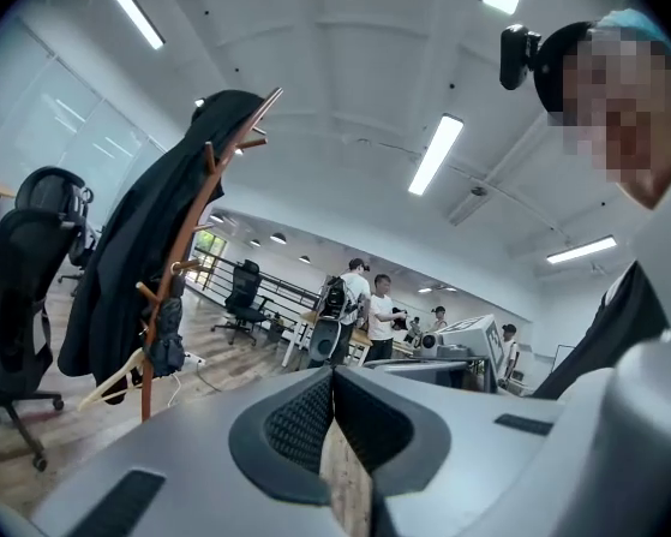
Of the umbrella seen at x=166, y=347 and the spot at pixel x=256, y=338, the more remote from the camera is the spot at pixel x=256, y=338.
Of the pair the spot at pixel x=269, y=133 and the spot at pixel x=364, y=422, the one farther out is the spot at pixel x=269, y=133.
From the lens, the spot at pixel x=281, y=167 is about 381 centimetres away.
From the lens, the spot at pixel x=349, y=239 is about 356 centimetres away.
